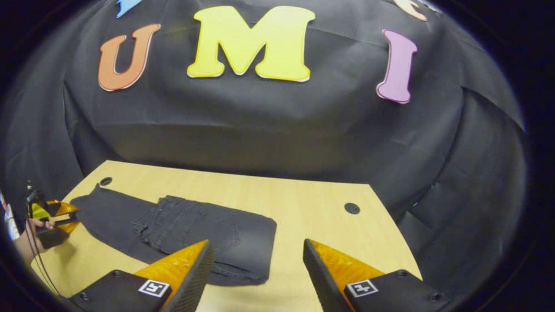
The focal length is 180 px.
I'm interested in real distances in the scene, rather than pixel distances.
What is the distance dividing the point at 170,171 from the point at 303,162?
478 mm

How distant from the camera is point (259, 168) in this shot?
1.993 feet

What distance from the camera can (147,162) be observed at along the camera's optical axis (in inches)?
22.39

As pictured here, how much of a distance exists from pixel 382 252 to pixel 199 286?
45.8cm

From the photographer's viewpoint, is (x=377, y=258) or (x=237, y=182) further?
(x=237, y=182)

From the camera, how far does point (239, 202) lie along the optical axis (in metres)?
0.477

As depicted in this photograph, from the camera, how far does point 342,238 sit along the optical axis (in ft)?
1.282

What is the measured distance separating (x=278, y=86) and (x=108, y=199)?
0.617m

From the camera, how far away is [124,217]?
0.980 feet

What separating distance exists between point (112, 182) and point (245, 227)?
1.715 ft

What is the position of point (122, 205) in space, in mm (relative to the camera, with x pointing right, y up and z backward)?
(-420, -144, -332)

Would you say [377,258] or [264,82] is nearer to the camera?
[377,258]

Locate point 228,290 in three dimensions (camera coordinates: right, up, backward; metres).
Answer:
(-0.083, -0.279, -0.230)

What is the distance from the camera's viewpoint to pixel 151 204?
1.223 ft

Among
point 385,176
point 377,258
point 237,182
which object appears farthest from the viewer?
point 385,176

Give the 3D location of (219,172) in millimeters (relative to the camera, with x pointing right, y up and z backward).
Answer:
(-207, -64, -610)

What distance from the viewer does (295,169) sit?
621 mm

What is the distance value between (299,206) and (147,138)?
22.80 inches

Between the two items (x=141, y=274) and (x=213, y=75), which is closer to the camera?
(x=141, y=274)

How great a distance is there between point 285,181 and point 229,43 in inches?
20.75

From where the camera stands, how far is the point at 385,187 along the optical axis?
0.673 meters

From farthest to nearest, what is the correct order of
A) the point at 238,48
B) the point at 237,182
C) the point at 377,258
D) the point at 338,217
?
the point at 237,182 → the point at 338,217 → the point at 238,48 → the point at 377,258

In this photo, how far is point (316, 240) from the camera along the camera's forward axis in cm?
38.2
